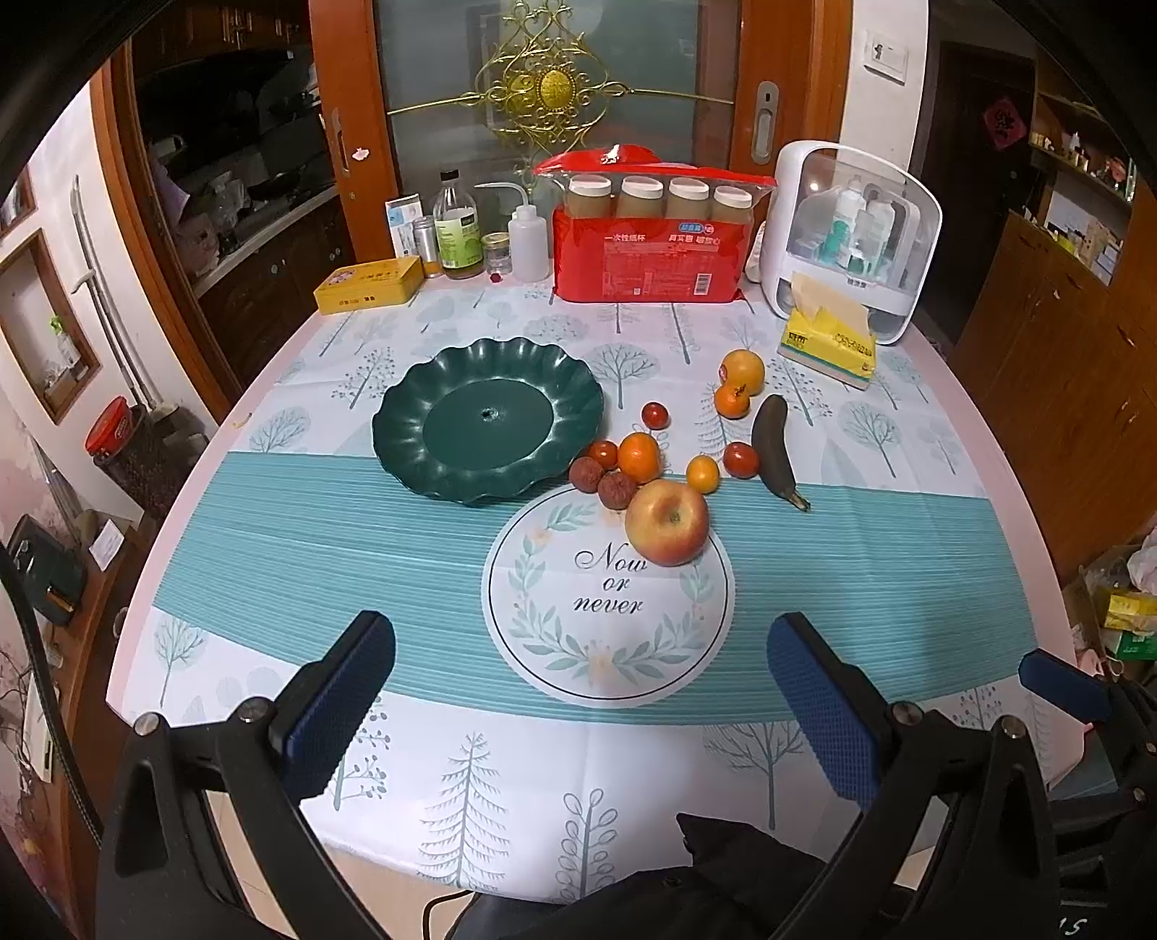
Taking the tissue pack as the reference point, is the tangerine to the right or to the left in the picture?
left
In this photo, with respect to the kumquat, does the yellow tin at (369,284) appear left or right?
left
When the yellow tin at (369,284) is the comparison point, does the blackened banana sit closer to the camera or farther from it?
closer
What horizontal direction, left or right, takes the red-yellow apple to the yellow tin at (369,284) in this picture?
left
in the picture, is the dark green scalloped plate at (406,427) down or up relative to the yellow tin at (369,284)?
down
